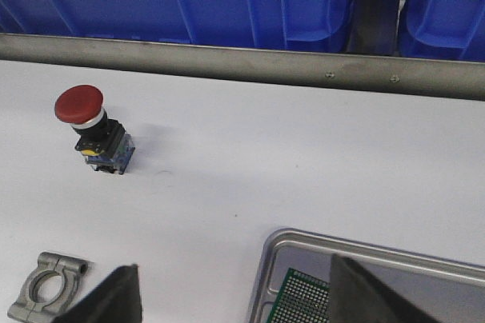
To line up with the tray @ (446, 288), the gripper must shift right.
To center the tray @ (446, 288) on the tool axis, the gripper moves 14.0 cm to the right and 8.4 cm down.
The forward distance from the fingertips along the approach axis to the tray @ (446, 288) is 12.2 cm.
